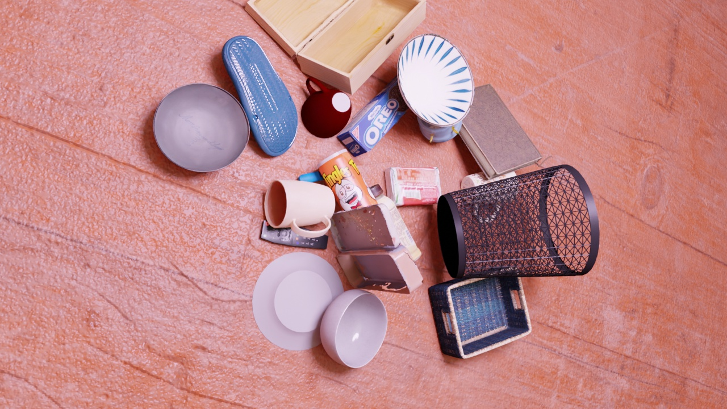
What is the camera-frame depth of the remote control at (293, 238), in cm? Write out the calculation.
Opposite edges: (261, 229), (327, 245)
Physical size parallel to the image plane ≈ 12.2 cm
Apparent size = sqrt((327 - 261)^2 + (245 - 229)^2) = 68 px
Focal length ≈ 520 px
Distance = focal length * physical size / apparent size = 520 * 12.2 / 68 = 93.3 cm
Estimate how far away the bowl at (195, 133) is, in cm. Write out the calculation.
Opposite edges: (153, 128), (249, 128)
Physical size parallel to the image plane ≈ 15.9 cm
Apparent size = 249 - 153 = 96 px
Distance = focal length * physical size / apparent size = 520 * 15.9 / 96 = 86.1 cm
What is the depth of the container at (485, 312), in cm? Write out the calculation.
Opposite edges: (435, 326), (527, 304)
Physical size parallel to the image plane ≈ 19.0 cm
Apparent size = sqrt((527 - 435)^2 + (326 - 304)^2) = 95 px
Distance = focal length * physical size / apparent size = 520 * 19.0 / 95 = 104.0 cm
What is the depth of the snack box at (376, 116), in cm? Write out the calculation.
Opposite edges: (346, 148), (400, 94)
Physical size parallel to the image plane ≈ 15.2 cm
Apparent size = sqrt((400 - 346)^2 + (148 - 94)^2) = 76 px
Distance = focal length * physical size / apparent size = 520 * 15.2 / 76 = 104.0 cm
